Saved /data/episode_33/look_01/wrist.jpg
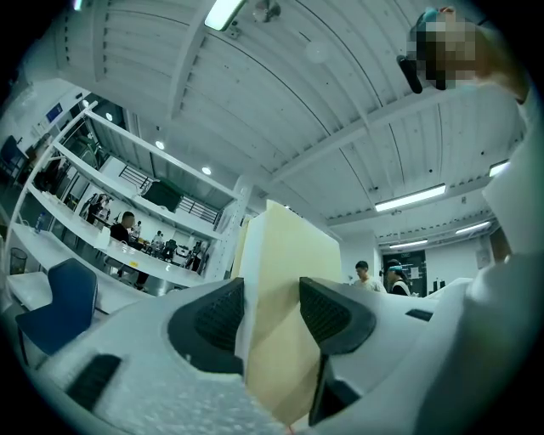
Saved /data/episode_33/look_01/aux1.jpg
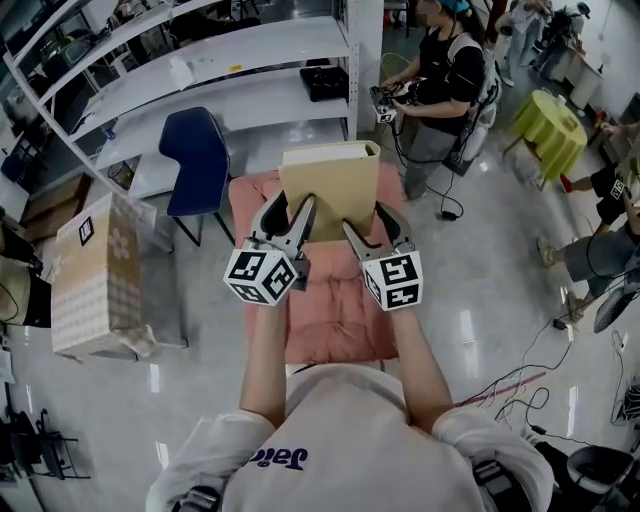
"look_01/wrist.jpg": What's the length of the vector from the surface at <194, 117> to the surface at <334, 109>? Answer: approximately 1.88 m
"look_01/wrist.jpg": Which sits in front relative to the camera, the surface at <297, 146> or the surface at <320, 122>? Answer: the surface at <320, 122>
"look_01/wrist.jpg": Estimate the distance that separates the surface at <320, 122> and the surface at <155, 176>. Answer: approximately 2.02 m
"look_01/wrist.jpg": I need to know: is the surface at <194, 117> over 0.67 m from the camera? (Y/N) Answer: Y
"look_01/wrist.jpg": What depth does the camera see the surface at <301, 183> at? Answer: approximately 2.33 m
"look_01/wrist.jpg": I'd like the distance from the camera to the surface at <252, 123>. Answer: approximately 1.47 m
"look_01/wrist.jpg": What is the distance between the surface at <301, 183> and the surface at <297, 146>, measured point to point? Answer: approximately 0.80 m
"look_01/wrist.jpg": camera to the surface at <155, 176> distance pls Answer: approximately 1.13 m
